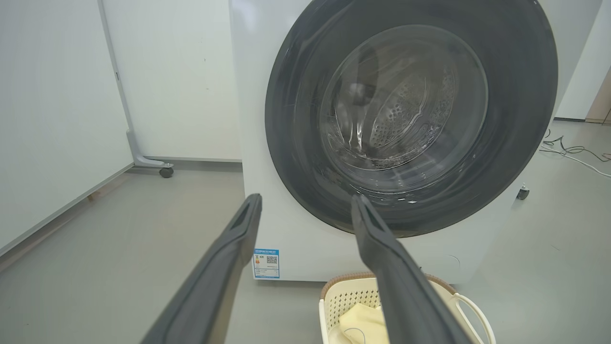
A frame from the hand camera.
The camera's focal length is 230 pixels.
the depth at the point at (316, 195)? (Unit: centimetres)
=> 45.4 cm.
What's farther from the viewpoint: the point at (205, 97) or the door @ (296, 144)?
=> The point at (205, 97).
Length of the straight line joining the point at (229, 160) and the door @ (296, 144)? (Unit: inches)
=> 32.1 in.
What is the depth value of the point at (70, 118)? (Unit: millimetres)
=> 771 mm.
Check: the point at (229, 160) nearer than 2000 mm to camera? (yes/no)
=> Yes.
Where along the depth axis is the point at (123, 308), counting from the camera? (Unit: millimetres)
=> 550 mm.
